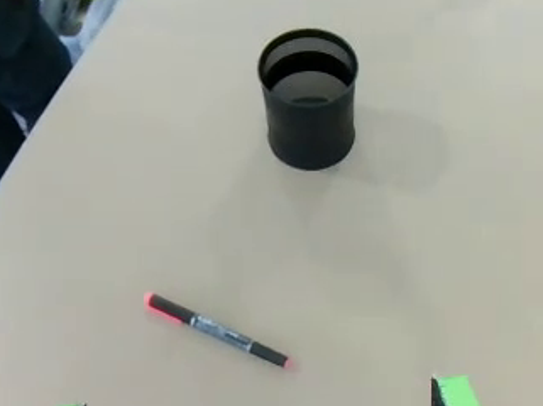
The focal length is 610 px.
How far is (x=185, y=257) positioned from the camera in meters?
0.534

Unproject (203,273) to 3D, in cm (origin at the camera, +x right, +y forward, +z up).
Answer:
(-5.9, 52.7, -6.1)

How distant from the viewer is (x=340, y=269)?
20.34 inches

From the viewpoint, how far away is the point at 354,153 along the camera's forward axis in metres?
0.568

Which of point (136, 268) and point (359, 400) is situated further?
point (136, 268)

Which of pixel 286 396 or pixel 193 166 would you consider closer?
pixel 286 396

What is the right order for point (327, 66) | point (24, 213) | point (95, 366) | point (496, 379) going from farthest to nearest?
1. point (24, 213)
2. point (327, 66)
3. point (95, 366)
4. point (496, 379)

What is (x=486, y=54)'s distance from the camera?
1.998ft

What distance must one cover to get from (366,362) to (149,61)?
1.266ft

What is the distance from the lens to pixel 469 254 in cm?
51.2

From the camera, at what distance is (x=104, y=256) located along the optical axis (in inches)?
21.36

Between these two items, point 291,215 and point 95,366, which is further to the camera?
point 291,215

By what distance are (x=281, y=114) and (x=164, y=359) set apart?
0.225 metres

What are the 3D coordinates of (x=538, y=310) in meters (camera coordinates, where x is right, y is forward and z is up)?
(0.227, 0.482, -0.089)

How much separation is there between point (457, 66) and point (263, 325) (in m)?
0.331

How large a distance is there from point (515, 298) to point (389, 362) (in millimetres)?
122

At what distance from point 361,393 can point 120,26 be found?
0.476 meters

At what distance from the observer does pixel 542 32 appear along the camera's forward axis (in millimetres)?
618

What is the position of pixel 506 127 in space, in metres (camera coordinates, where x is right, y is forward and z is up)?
(0.228, 0.566, 0.075)

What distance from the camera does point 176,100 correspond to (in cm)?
61.5

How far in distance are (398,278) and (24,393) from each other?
339 mm

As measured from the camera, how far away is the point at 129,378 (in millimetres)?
489

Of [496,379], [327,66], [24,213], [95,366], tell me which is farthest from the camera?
[24,213]
